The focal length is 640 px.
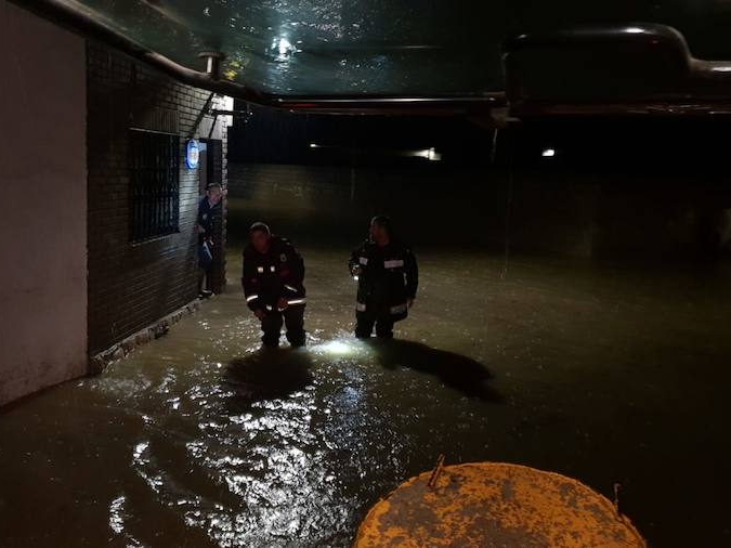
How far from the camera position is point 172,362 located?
22.6 feet

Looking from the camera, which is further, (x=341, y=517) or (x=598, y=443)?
(x=598, y=443)

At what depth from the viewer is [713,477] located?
16.5 ft

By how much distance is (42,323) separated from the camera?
5.71 metres

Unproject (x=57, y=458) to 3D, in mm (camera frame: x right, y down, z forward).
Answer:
(-2255, 1353, 4680)

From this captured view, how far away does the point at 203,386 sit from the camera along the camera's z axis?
20.5ft

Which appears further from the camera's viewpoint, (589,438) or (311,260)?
(311,260)

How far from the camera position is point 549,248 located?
57.4 ft

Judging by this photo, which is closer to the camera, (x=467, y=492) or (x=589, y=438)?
(x=467, y=492)

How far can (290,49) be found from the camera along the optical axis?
4.65m

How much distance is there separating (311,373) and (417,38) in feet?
12.4

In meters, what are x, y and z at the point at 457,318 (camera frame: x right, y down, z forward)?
(1.37, 0.67, 9.62)

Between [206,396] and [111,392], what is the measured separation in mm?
882

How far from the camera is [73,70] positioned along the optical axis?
576 centimetres

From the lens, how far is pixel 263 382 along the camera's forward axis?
6.45 m

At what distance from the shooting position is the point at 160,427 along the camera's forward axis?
530cm

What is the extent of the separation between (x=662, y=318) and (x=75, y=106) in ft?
28.6

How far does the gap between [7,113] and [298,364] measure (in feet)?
12.0

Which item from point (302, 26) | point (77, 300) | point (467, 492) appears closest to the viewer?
point (467, 492)

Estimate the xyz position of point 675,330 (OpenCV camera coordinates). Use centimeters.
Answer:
(447, 82, 942)

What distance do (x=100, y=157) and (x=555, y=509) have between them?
539cm

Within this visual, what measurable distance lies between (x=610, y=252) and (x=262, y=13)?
48.8 ft

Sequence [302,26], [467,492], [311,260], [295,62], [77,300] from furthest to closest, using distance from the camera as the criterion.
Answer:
[311,260] > [77,300] > [295,62] > [302,26] > [467,492]
